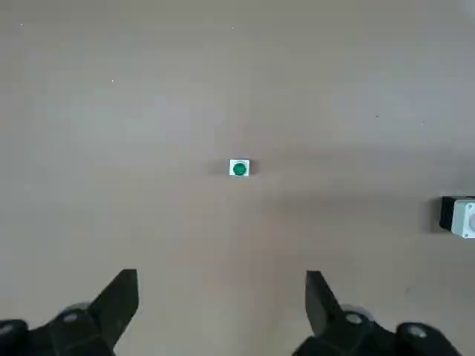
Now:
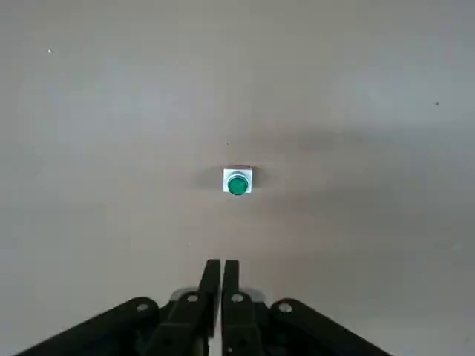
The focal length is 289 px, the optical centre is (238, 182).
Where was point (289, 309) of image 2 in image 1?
on the gripper
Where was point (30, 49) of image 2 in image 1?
[101, 79]
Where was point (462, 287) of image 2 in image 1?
[400, 247]
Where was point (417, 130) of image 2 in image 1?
[363, 134]
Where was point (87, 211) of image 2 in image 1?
[133, 189]
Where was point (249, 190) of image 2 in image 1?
[247, 174]
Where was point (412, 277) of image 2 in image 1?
[364, 240]
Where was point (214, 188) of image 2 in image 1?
[221, 173]
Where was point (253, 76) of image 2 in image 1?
[250, 96]
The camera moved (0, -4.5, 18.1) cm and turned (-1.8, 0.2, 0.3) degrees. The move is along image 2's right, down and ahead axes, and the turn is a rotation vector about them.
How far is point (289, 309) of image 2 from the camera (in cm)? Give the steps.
Match in image 1: it moves with the camera, so can't triangulate
Depth by eye ≈ 10.1 cm
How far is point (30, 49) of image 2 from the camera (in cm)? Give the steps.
Match in image 1: (101, 79)
Lens distortion: small
With the camera's turn undone = (101, 79) rotated by (1.8, -0.2, -0.3) degrees = (98, 69)
Disparity in x = 98 − 30 = 68 px
Pixels from centre = 98 − 238 = -140 px
Depth = (focal length × move right − pixels from centre × move ahead) / disparity = (289 × 0 − (-140) × 18.1) / 68 = (0 − (-2534)) / 68 = 2534 / 68 = 37.3 cm
